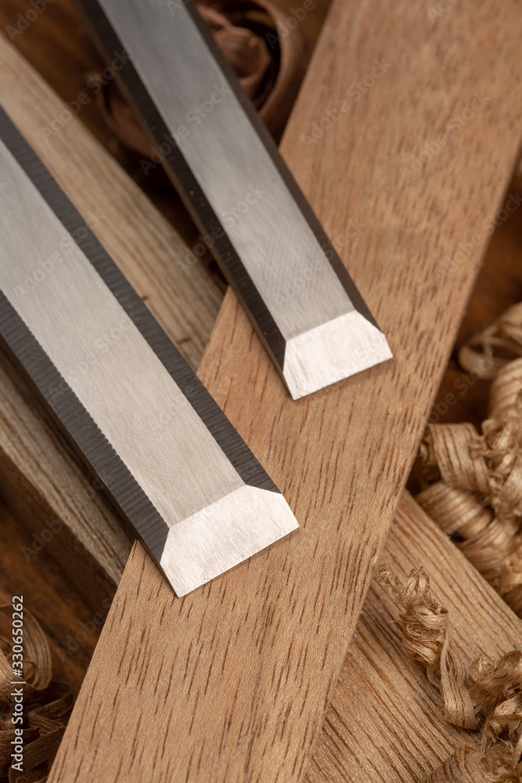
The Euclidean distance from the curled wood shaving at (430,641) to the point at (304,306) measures 6.9 cm.
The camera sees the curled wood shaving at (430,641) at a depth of 17.1 cm.
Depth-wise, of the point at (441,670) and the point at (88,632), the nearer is the point at (441,670).
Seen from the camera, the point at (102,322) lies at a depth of 17.3 cm.
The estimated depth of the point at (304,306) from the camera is 18.1 cm.
